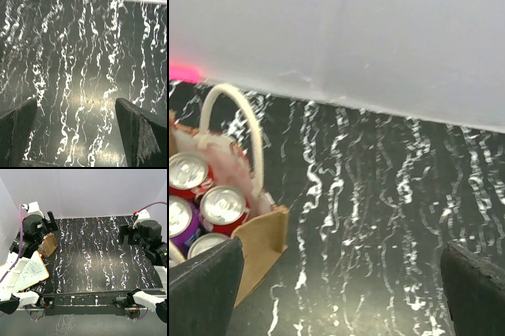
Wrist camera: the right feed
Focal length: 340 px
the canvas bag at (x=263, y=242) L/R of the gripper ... left
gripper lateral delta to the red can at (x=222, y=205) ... left by 15.3 centimetres
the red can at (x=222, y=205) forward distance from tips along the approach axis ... 19.1 centimetres
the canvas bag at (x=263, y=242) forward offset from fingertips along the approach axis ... 17.9 centimetres
